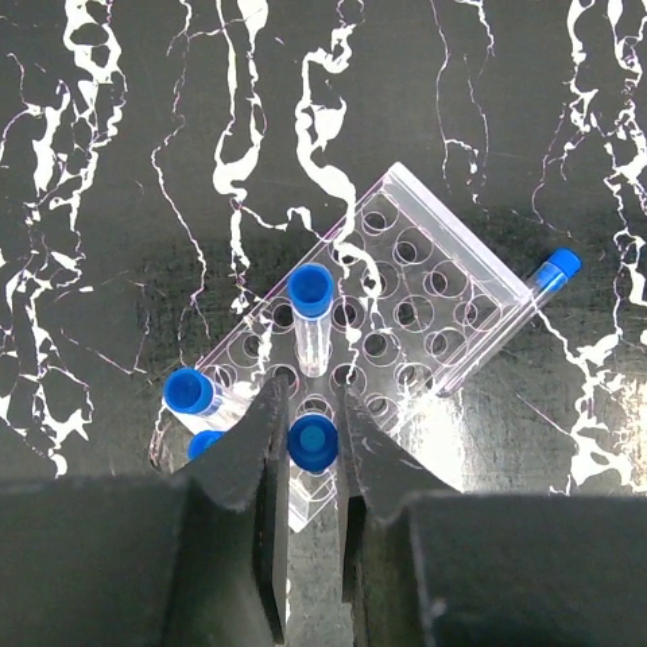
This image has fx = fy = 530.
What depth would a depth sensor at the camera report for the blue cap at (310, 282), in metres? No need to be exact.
around 0.15 m

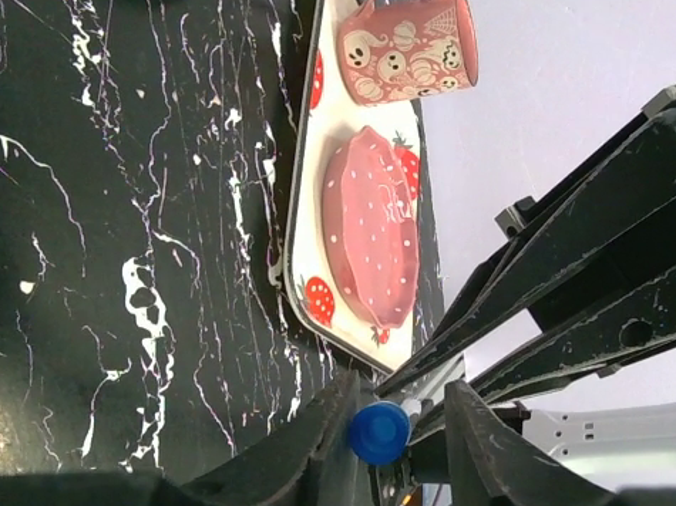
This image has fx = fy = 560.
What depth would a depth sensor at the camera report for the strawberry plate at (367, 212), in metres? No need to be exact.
around 0.54 m

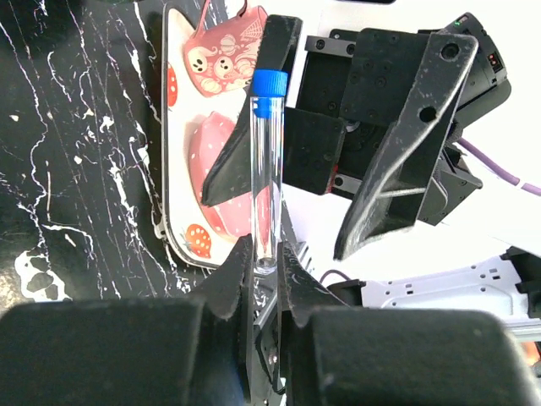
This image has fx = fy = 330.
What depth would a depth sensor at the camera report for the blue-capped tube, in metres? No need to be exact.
around 0.12 m

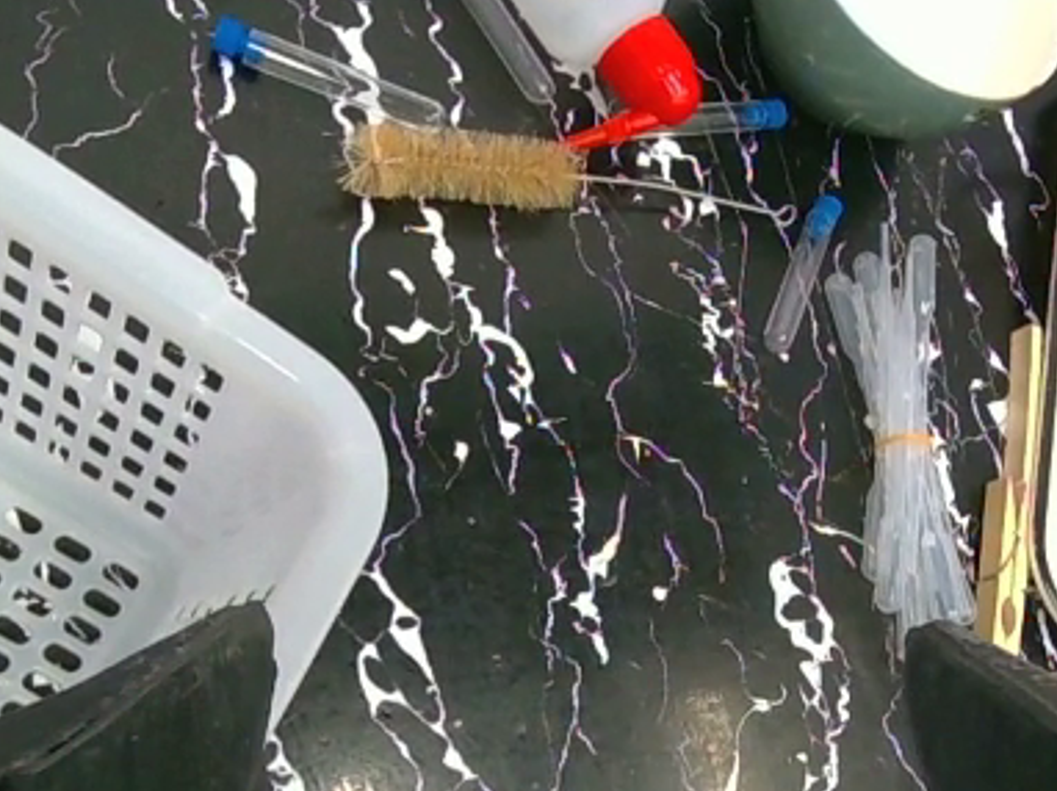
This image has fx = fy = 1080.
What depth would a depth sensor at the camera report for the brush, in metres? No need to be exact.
around 0.41 m

